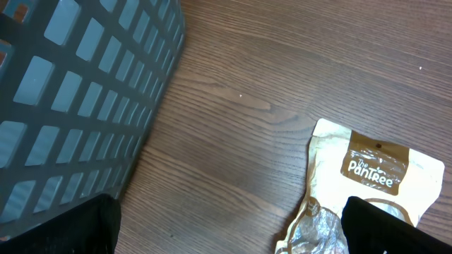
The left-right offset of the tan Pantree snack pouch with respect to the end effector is 17 centimetres to the right.
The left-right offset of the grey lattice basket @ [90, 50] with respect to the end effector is 9 centimetres to the left.
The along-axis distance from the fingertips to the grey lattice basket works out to 9 centimetres.
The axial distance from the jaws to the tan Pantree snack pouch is 15 centimetres.
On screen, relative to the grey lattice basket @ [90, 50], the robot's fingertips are lower.
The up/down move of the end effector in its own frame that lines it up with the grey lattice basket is 5 centimetres up.
